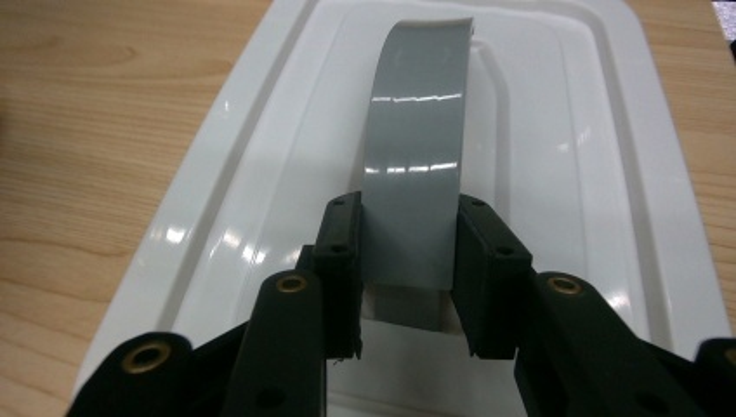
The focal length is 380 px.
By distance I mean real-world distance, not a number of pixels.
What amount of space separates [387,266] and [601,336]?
0.048 meters

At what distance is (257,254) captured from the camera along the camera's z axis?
0.420 ft

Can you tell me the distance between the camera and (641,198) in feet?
0.449

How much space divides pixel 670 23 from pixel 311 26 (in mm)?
178

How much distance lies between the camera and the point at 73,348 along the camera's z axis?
0.373ft

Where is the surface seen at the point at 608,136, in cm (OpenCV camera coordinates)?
(9.8, -2.9, 15.2)

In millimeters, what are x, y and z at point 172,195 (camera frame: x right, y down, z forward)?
(-70, -5, 136)

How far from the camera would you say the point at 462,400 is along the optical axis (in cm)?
10.6

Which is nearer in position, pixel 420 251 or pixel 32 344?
pixel 420 251

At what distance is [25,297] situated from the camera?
12.1cm

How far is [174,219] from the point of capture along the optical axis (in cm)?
13.2

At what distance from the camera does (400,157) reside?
0.090 m

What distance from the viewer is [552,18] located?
0.188 meters

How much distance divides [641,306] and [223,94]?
0.173 m

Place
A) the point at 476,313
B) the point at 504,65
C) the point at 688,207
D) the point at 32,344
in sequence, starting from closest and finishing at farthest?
1. the point at 476,313
2. the point at 32,344
3. the point at 688,207
4. the point at 504,65

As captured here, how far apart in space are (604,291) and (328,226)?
0.315 ft

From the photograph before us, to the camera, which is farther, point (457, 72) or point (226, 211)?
point (226, 211)

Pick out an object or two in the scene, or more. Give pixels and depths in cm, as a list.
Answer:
- white lid (554, 174): 14.3 cm
